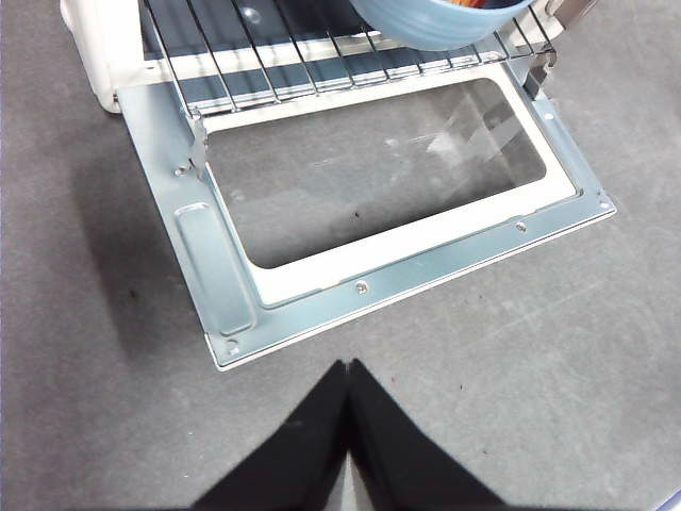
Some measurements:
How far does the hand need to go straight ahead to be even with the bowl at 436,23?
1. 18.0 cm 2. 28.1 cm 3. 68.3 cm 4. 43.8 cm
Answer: 1
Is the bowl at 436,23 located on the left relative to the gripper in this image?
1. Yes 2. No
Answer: 2
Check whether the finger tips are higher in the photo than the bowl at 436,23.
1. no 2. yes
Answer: 1
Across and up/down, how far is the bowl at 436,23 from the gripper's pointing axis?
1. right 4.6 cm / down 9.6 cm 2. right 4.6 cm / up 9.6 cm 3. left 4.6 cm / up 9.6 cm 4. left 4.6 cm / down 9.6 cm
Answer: 2
